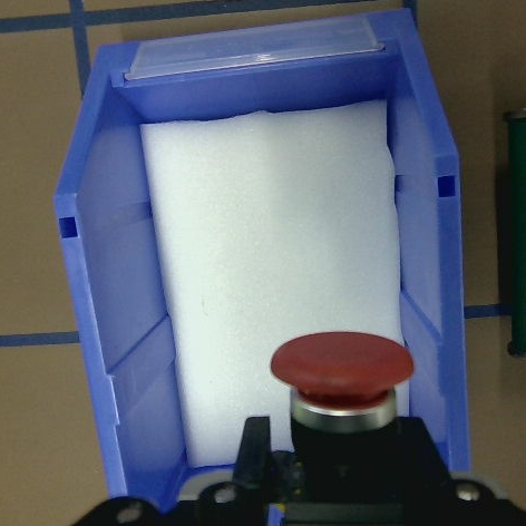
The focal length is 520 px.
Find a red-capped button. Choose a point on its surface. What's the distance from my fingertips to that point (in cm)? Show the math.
Where the fingertips would meet: pixel (340, 446), depth: about 16.0 cm
Red-capped button: pixel (343, 369), depth: about 13.5 cm
Forward = object depth - fingertip depth = 13.5 - 16.0 = -2.5 cm
Right of the fingertips: about -0.1 cm
Down from the fingertips: about -2.9 cm
Total distance = sqrt(forward^2 + right^2 + down^2) = sqrt((-2.5)^2 + (-0.1)^2 + (-2.9)^2) = 3.8 cm
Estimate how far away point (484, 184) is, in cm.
38.8
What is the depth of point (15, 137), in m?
0.387
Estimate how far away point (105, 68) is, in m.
0.315
